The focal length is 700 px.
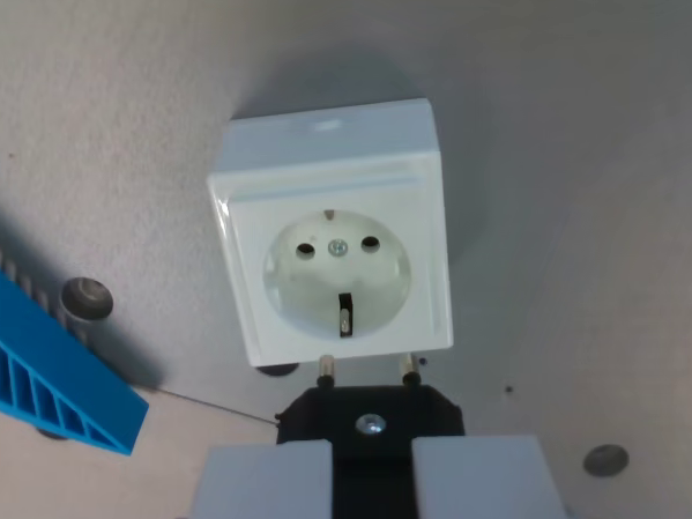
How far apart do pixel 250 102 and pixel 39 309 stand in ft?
0.335

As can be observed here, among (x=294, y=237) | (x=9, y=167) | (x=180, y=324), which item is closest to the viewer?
(x=294, y=237)

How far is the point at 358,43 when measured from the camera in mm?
205

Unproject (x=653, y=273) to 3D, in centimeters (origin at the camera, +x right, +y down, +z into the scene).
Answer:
(10.1, 0.5, 24.1)

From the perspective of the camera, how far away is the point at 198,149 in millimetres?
221

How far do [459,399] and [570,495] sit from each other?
0.224 ft

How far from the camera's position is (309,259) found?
0.204 m

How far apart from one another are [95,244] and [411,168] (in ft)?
0.385

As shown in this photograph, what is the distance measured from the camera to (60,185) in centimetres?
22.9

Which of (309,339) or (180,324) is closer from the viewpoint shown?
(309,339)

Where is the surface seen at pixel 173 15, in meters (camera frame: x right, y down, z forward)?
(-0.047, -0.067, 0.203)

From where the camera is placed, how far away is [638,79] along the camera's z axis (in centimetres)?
21.0

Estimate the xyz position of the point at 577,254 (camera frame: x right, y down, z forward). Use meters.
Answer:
(0.075, -0.002, 0.237)

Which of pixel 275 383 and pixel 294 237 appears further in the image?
pixel 275 383

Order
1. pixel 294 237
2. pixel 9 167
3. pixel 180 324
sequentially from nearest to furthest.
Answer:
pixel 294 237 → pixel 9 167 → pixel 180 324

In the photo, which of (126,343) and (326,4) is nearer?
(326,4)

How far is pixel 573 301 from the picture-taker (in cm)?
24.6

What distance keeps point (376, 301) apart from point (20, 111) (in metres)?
0.119

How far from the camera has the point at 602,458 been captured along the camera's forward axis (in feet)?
0.918

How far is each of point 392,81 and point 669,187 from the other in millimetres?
93

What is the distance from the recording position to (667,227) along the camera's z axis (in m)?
0.232

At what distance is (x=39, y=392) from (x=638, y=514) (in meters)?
0.234

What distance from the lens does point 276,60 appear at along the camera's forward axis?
0.682 ft
